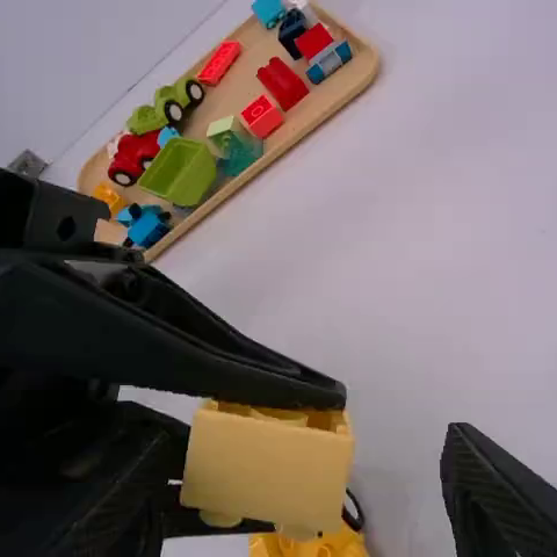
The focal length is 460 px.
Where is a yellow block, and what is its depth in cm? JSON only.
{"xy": [267, 468], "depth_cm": 9.1}
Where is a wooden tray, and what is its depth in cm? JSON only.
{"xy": [364, 71], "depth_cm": 43.0}
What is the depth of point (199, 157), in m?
0.426
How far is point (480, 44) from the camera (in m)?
0.375
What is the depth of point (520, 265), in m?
0.273
